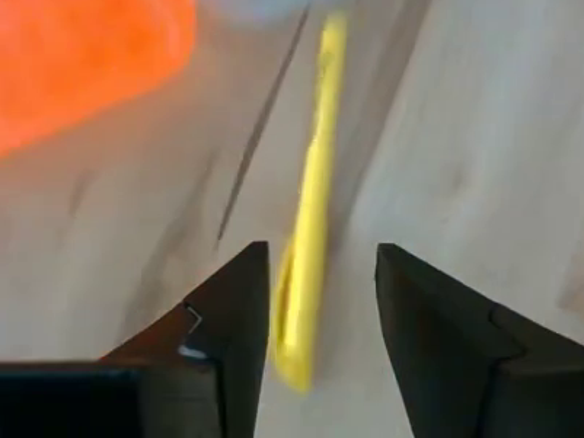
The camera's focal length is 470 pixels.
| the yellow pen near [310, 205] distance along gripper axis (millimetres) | 75 |
